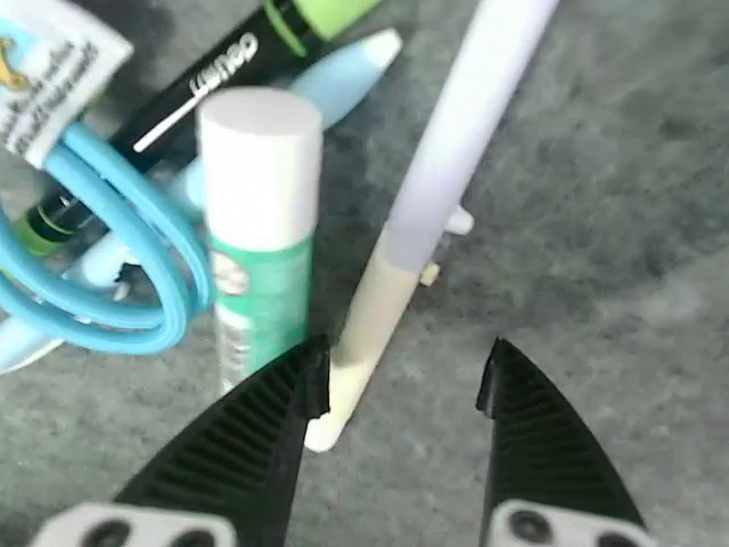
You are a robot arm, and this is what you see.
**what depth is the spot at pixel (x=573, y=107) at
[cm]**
10.1 centimeters

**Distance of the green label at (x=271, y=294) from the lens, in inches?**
3.9 inches

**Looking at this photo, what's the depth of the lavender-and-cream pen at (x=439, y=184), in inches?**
4.1 inches

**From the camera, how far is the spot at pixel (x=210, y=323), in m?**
0.134 meters

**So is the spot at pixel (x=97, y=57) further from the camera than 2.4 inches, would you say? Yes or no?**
Yes

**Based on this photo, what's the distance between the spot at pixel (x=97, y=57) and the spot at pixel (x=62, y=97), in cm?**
1.0 centimeters

